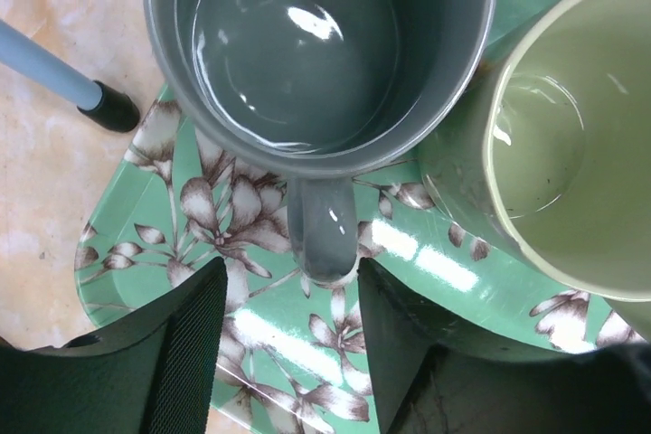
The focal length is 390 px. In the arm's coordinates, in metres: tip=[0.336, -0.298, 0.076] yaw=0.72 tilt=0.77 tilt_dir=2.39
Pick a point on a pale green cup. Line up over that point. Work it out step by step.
Pale green cup: pixel (545, 153)
Where the gripper would land: (302, 244)
Error right in the image ≈ 0.115 m
Error up in the image ≈ 0.046 m
Image right, in the arm's axes = (cos(yaw), sin(yaw)) = (cos(0.72), sin(0.72)) = (0.752, 0.659)
Image up, in the arm's axes = (-sin(yaw), cos(yaw)) = (-0.659, 0.752)
Move = error right × image right + error up × image up = 0.115 × (0.752, 0.659) + 0.046 × (-0.659, 0.752) = (0.056, 0.110) m
Goal = tip + move = (0.336, -0.298) + (0.056, 0.110) = (0.392, -0.188) m
Length of the move = √(0.056² + 0.110²) = 0.123 m
Lined up before moving (within 0.02 m)? 0.123 ≥ 0.02, so no
